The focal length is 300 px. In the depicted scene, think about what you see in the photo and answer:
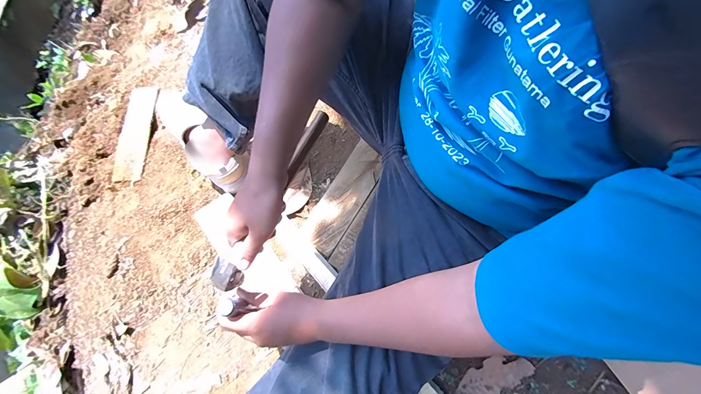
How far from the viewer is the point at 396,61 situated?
1.378ft

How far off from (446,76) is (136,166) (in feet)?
2.66

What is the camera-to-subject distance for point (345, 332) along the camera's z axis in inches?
13.89

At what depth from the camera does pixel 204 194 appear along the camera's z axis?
71.0 centimetres

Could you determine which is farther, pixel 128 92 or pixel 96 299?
pixel 128 92

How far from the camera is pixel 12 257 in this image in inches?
32.44

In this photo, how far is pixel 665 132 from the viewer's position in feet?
0.48

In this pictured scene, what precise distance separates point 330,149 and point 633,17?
60.3 centimetres

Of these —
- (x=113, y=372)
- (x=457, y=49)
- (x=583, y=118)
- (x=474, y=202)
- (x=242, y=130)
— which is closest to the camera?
(x=583, y=118)

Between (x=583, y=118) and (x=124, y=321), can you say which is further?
(x=124, y=321)

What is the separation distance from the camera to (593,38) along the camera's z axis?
0.539ft

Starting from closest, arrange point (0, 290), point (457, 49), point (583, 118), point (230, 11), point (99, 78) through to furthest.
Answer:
point (583, 118) < point (457, 49) < point (230, 11) < point (0, 290) < point (99, 78)

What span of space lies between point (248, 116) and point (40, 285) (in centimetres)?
77.6

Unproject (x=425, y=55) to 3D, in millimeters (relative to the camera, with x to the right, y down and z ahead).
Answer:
(77, -146, 309)

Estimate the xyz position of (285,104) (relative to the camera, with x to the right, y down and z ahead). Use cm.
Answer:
(-7.3, -10.3, 33.6)

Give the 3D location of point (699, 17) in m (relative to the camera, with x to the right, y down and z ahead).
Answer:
(0.141, -0.072, 0.121)

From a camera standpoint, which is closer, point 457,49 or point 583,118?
point 583,118

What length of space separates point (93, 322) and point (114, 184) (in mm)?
334

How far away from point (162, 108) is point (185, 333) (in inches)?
22.41

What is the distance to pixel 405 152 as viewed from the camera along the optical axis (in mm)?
408

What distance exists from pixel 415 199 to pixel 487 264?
0.546 ft

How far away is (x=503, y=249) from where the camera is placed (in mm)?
251

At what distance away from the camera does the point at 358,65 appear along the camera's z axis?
16.62 inches
